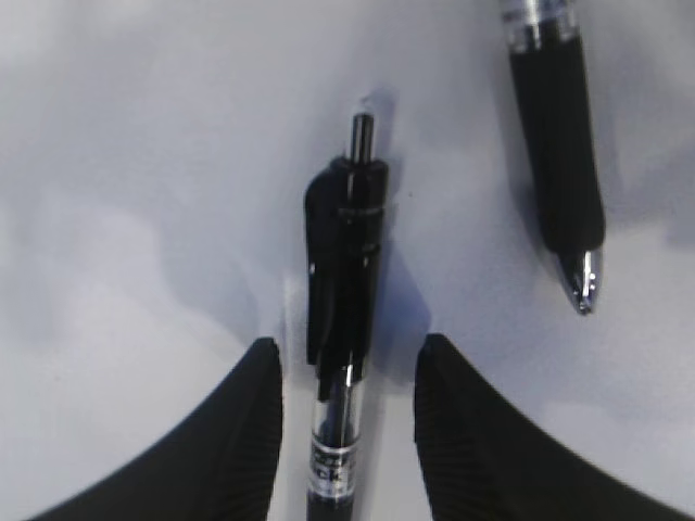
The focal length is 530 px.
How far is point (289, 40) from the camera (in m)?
0.099
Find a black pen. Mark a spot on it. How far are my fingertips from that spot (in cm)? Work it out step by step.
Where the fingertips would meet: pixel (344, 351), depth ≈ 12.1 cm
Black pen: pixel (544, 37), depth ≈ 8.8 cm
Forward = object depth − fingertip depth = 8.8 − 12.1 = -3.3 cm
Right of the fingertips ≈ 3.3 cm
Down from the fingertips ≈ -5.8 cm
Distance = √(forward² + right² + down²) = √((-3.3)² + 3.3² + (-5.8)²) = 7.4 cm
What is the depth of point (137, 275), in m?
0.122
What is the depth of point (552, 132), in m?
0.093
